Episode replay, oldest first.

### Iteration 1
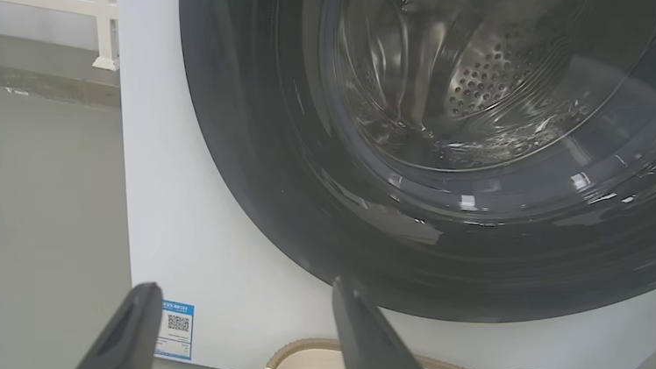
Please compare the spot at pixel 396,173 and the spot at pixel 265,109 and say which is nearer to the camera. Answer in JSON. {"estimate": "spot at pixel 265,109"}
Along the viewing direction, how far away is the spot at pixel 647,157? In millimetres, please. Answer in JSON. {"estimate_mm": 384}

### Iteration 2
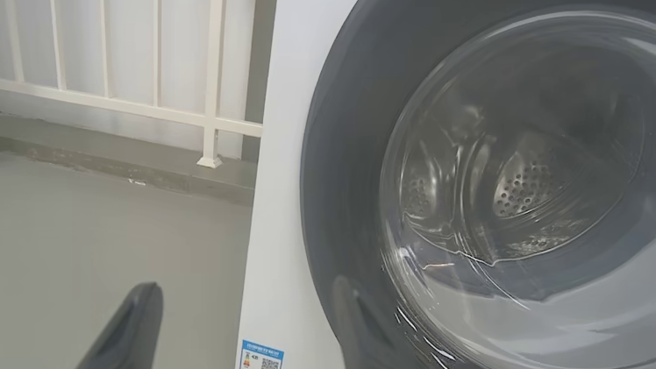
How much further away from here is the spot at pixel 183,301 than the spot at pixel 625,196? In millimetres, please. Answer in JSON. {"estimate_mm": 368}
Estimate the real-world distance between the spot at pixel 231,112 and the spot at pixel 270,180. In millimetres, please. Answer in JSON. {"estimate_mm": 906}
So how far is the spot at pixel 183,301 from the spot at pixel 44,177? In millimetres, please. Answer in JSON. {"estimate_mm": 784}
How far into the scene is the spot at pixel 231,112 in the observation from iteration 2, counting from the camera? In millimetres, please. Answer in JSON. {"estimate_mm": 1373}
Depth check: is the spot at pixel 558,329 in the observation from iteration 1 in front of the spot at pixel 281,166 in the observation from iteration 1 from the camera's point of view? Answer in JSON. {"estimate": false}
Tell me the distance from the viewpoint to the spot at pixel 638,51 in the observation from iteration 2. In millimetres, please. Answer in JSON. {"estimate_mm": 444}
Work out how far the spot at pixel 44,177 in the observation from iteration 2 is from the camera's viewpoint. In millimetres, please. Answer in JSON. {"estimate_mm": 1291}
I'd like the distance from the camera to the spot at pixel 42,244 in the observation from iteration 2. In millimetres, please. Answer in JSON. {"estimate_mm": 958}
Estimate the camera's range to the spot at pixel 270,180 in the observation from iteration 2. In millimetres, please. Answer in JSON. {"estimate_mm": 528}
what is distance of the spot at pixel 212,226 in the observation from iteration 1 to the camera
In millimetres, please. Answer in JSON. {"estimate_mm": 404}
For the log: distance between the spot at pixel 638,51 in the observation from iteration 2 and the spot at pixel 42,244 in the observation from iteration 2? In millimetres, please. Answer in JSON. {"estimate_mm": 1126}
